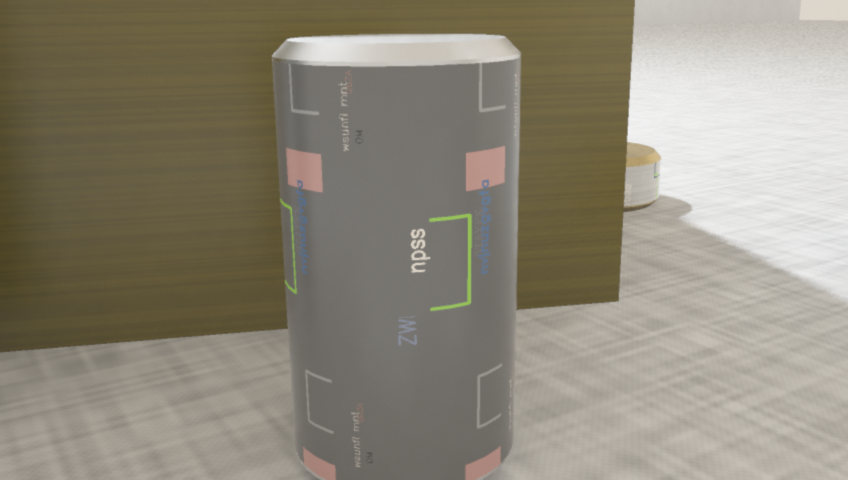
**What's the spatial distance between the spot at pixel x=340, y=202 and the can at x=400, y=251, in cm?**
1.9

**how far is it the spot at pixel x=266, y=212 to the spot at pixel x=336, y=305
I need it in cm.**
13.4

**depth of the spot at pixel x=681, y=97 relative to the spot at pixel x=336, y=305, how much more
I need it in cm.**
94.6

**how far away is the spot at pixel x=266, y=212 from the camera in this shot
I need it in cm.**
33.8

